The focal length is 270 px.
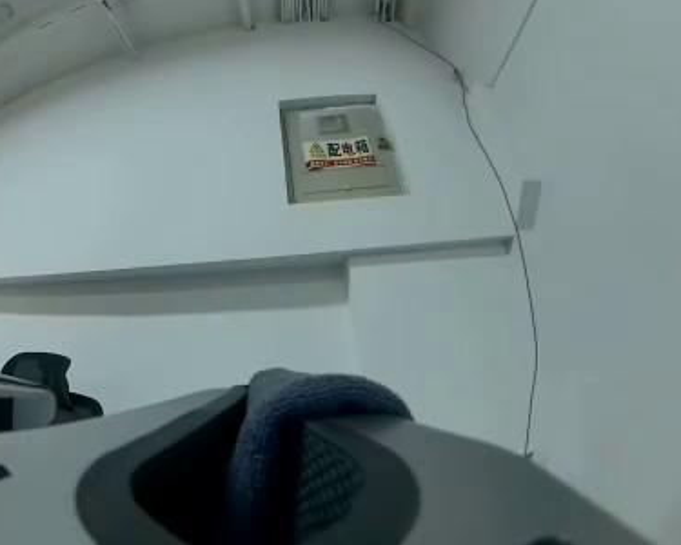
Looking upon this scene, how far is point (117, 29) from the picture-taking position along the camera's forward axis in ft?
3.135

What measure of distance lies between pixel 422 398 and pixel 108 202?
1439 mm

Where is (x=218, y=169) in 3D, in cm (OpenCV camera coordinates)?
(-46.8, -41.4, 96.8)

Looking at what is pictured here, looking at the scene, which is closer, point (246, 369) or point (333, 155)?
point (246, 369)

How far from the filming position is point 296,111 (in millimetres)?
1161

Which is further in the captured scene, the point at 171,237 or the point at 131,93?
the point at 131,93

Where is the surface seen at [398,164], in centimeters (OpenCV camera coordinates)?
(25.3, -43.7, 111.9)

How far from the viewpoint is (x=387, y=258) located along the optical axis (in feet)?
3.308

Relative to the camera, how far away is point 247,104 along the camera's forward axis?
1.092m

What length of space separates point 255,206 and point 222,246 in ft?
0.630

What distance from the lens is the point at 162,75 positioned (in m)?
1.119

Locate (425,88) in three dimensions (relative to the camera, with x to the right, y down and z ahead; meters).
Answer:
(0.473, -0.894, 1.246)

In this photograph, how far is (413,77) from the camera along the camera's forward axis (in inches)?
49.79

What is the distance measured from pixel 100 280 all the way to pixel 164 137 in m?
0.743

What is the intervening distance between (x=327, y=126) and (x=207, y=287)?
882 mm

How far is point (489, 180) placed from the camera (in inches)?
43.42

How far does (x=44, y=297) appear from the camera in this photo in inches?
32.88

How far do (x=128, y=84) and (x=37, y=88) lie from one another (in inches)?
46.34

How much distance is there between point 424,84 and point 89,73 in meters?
2.181

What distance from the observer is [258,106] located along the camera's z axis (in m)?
1.094

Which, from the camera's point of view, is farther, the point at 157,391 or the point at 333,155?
the point at 333,155
